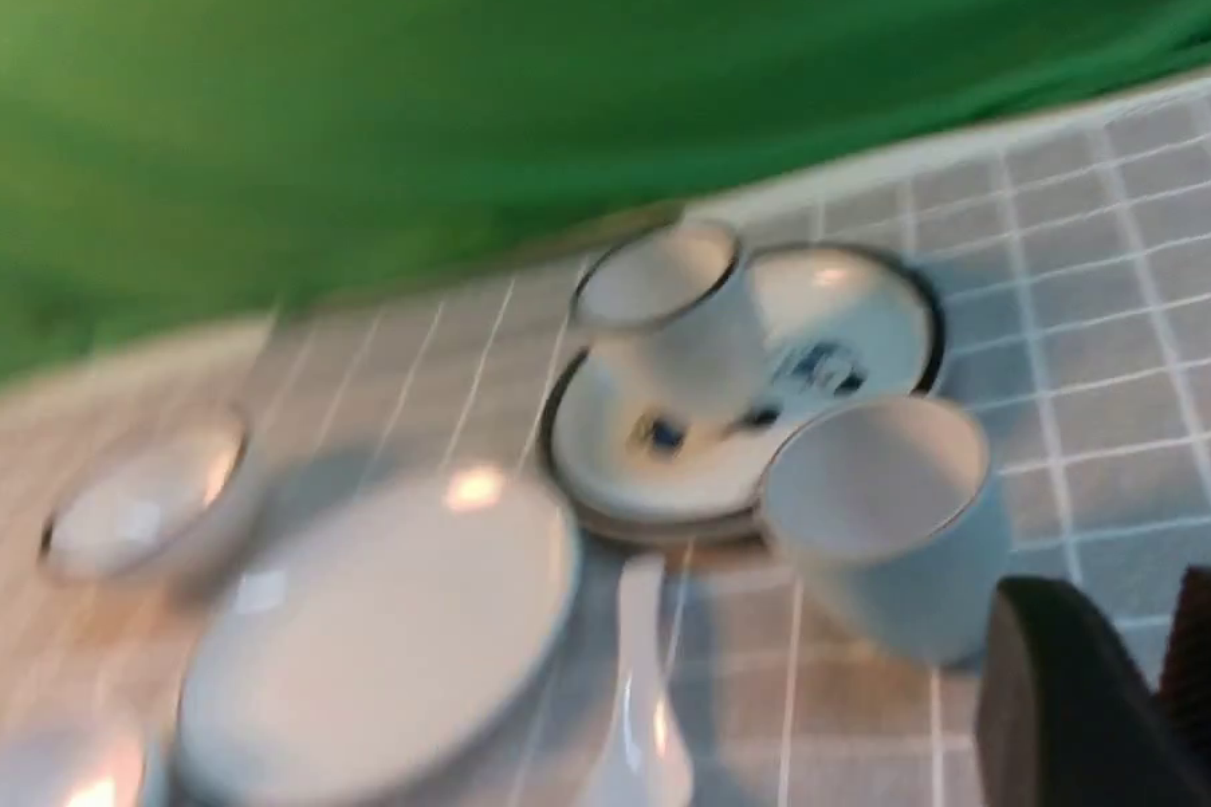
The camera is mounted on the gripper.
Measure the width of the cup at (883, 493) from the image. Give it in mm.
approximately 82 millimeters
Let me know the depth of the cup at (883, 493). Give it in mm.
approximately 404 millimeters
